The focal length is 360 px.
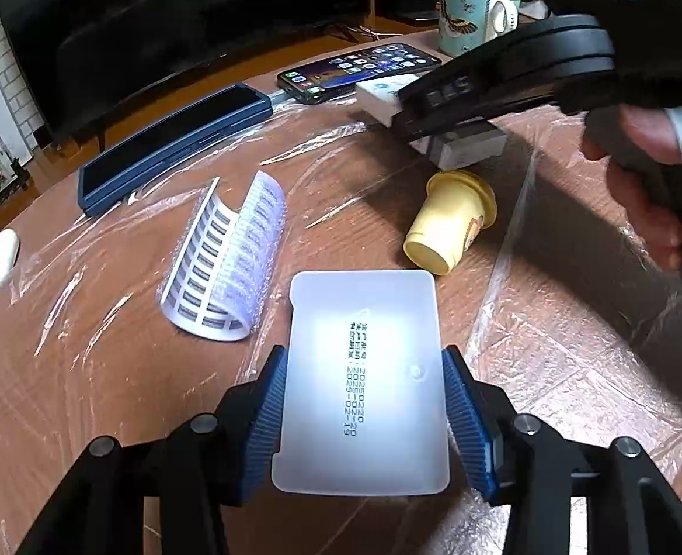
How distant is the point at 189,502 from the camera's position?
54 millimetres

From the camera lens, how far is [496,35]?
0.867ft

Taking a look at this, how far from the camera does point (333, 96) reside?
25.8cm

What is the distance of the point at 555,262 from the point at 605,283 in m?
0.032

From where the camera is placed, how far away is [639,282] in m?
0.147

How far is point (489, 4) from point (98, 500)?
0.398m

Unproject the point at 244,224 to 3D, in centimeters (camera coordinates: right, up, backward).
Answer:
(-3.9, 2.1, -14.1)

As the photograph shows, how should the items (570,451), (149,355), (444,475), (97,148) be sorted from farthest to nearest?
(97,148) > (149,355) > (444,475) > (570,451)

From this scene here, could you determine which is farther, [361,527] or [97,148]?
[97,148]

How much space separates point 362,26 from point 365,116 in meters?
1.281

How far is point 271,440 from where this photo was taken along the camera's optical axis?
0.306ft

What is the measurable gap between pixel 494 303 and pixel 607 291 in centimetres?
6.8

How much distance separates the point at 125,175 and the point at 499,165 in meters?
0.246

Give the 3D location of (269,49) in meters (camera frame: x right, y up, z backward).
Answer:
(-0.277, 0.835, -1.114)

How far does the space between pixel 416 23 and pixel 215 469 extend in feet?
5.256

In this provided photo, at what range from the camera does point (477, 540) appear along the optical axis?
3.80 inches

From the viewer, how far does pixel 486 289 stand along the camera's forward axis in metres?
0.155

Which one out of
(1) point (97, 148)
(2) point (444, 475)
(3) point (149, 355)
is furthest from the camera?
(1) point (97, 148)

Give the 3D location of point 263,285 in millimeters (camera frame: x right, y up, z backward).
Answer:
(-32, -3, -146)

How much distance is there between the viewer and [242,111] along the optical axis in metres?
0.228

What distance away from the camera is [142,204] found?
207 mm

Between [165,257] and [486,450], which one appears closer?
[486,450]

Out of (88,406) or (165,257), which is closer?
(88,406)
